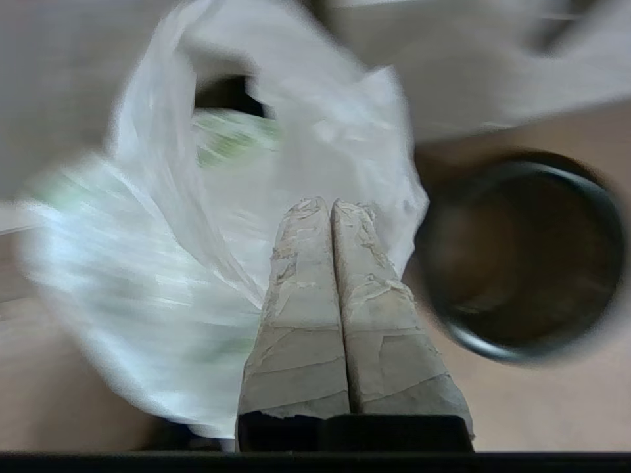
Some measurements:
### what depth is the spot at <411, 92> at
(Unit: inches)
28.8

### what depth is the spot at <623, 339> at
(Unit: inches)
27.9

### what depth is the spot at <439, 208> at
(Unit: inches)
17.4

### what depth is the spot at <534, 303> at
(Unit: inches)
18.9

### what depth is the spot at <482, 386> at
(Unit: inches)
28.2

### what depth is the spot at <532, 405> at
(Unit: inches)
28.2

